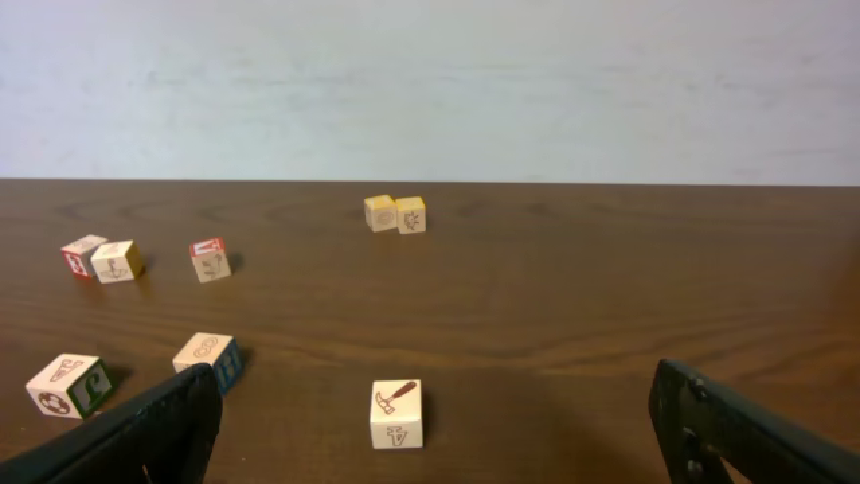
Input: With only the camera's flash as light, would the small whitish printed cube at pixel (70,387) receive less flash light than the whitish block at pixel (380,209)?
Output: no
Input: For a viewer looking at a mirror reflection of this photo, which item sits on the left-hand side, the whitish block at pixel (380,209) or the small whitish printed cube at pixel (70,387)?
Output: the whitish block
Input: If you extend the line from the small whitish printed cube at pixel (70,387) through the whitish block at pixel (380,209) beyond the whitish block at pixel (380,209), does it keep heading right or left horizontally?
Output: right
Input: Scanning the photo from top to bottom, which of the whitish block at pixel (380,209) or the small whitish printed cube at pixel (70,387) would you reach first?
Output: the whitish block
Input: If the camera moved only as far as the whitish block at pixel (380,209) is away, would it still fall short of the small whitish printed cube at pixel (70,387)?
Output: no
